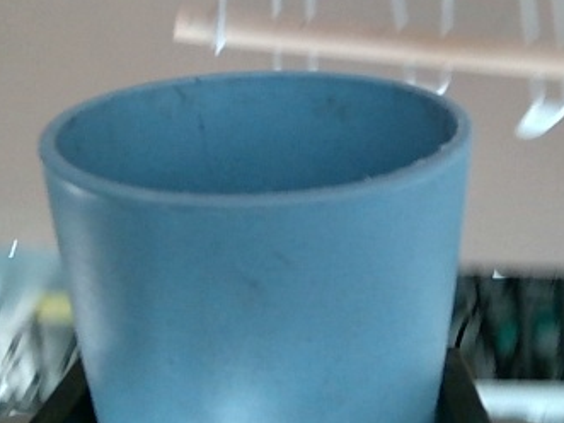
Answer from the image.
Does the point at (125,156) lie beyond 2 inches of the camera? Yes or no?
yes

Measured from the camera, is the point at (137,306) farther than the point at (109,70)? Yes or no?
no

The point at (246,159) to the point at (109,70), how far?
17.3 inches

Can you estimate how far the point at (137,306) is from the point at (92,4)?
16.9 inches

